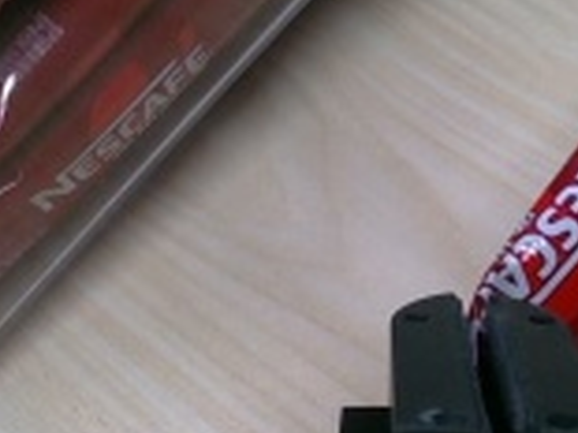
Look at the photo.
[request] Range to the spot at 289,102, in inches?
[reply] The estimated depth of the spot at 289,102 from the camera is 6.7 in.
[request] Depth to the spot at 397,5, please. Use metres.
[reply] From the lens, the spot at 397,5 is about 0.178 m away.
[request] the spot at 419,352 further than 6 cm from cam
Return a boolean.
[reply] true
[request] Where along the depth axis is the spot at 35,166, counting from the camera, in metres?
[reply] The camera sees the spot at 35,166 at a depth of 0.135 m.
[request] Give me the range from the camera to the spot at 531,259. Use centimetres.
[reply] Looking through the camera, the spot at 531,259 is about 10.6 cm away.
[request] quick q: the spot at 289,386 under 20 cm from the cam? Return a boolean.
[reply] true
